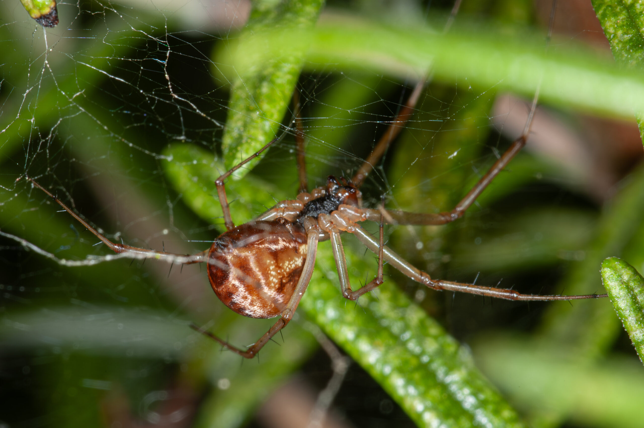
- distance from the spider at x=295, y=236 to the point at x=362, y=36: 0.006 m
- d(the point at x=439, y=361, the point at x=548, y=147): 0.010 m
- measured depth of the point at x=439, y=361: 0.017 m
